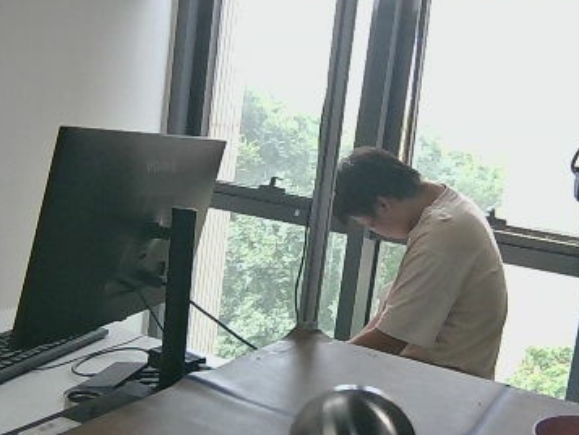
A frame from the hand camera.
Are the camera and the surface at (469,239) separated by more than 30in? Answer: yes
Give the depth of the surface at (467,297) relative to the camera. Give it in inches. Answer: approx. 75.5in
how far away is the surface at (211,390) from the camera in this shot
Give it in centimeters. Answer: approx. 108.2cm
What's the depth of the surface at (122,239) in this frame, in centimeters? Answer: approx. 119.6cm
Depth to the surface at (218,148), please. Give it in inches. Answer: approx. 57.2in
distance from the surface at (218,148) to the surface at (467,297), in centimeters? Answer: approx. 82.5cm
